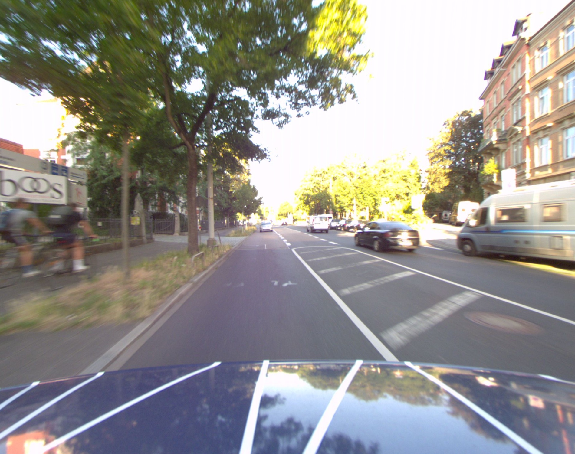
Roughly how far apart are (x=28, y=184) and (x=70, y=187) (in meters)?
2.69

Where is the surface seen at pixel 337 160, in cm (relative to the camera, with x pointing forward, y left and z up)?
(5432, -940, 1297)

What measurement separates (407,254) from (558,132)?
1932cm

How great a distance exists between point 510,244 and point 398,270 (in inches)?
174

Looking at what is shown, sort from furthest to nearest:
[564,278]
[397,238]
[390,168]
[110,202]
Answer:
[390,168], [110,202], [397,238], [564,278]

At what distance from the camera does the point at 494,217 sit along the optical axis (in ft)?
34.0

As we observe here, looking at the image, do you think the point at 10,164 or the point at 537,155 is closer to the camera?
the point at 10,164

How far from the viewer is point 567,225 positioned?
323 inches

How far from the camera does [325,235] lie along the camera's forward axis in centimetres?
2395

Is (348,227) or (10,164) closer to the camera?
(10,164)

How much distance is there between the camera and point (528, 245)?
927cm

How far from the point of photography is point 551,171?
2255 centimetres

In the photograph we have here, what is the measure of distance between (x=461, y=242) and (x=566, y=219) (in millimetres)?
3965

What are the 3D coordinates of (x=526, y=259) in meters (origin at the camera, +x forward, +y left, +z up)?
(10.49, -8.40, -1.15)

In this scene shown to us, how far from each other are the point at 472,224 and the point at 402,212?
28301 millimetres

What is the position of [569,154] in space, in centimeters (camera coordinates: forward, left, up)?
(2146, -2013, 524)

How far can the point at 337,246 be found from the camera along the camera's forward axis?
15.2 m

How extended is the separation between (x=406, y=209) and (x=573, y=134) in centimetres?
1570

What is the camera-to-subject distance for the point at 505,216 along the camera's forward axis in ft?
33.8

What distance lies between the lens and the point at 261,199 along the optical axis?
140 feet

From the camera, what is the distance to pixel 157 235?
2279 centimetres

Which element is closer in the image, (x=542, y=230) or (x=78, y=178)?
(x=542, y=230)

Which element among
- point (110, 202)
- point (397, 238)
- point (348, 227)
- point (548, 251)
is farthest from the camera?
point (348, 227)
